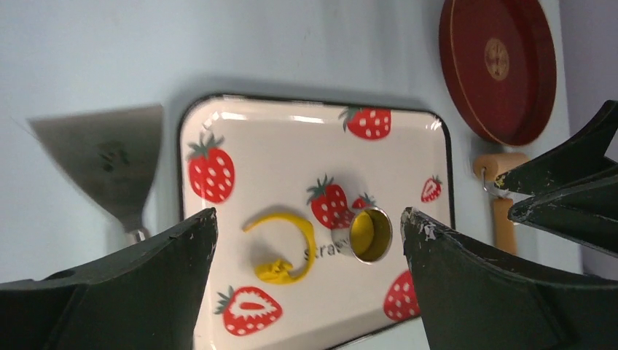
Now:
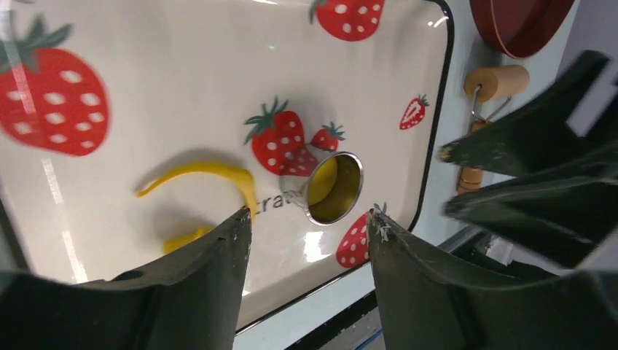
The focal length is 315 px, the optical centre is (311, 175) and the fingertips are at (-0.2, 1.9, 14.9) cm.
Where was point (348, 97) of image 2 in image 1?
[375, 176]
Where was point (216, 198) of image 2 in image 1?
[288, 239]
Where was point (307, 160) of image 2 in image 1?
[350, 217]
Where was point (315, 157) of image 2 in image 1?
[355, 213]
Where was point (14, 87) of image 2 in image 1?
[198, 166]
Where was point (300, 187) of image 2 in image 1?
[346, 233]
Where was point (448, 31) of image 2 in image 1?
[444, 131]
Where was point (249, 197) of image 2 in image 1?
[310, 241]
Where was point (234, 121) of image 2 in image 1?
[300, 189]
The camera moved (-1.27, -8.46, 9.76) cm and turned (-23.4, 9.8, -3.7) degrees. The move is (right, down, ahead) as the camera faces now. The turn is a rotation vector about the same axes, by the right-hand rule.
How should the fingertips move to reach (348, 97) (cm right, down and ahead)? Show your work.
Match in image 1: (375, 176)
Lens distortion: small
Corrected for the turn = (375, 176) rotated by (23.4, -9.8, 3.7) degrees = (327, 44)
Shift in y = 44 - 97 = -53 px
Pixels from centre = 44 - 175 = -131 px
Depth = (focal length * move down - pixels from centre * move ahead) / shift = (315 * (-8.46) - (-131) * 9.76) / (-53) = (-2664.9 - (-1278.56)) / (-53) = -1386.34 / (-53) = 26.2 cm
Right of the camera = (x - centre x) * depth / focal length = (348 - 311) * 26.2 / 315 = 3.1 cm
Down from the camera = (y - centre y) * depth / focal length = (97 - 175) * 26.2 / 315 = -6.5 cm
From the fingertips = (right, down, depth) - fingertips = (3.1, -6.5, 26.2) - (-0.2, 1.9, 14.9) = (3.3, -8.4, 11.3) cm
Between the fingers? no
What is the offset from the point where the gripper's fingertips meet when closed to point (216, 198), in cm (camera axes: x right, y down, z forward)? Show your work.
Match in image 1: (288, 239)
Lens distortion: small
Corrected for the turn = (288, 239) rotated by (23.4, -9.8, 3.7) degrees = (232, 105)
Shift in y = 105 - 198 = -93 px
Pixels from centre = 105 - 175 = -70 px
Depth = (focal length * move down - pixels from centre * move ahead) / shift = (315 * (-8.46) - (-70) * 9.76) / (-93) = (-2664.9 - (-683.2)) / (-93) = -1981.7 / (-93) = 21.3 cm
Right of the camera = (x - centre x) * depth / focal length = (216 - 311) * 21.3 / 315 = -6.4 cm
Down from the camera = (y - centre y) * depth / focal length = (198 - 175) * 21.3 / 315 = 1.6 cm
From the fingertips = (right, down, depth) - fingertips = (-6.4, 1.6, 21.3) - (-0.2, 1.9, 14.9) = (-6.2, -0.3, 6.4) cm
Between the fingers? no
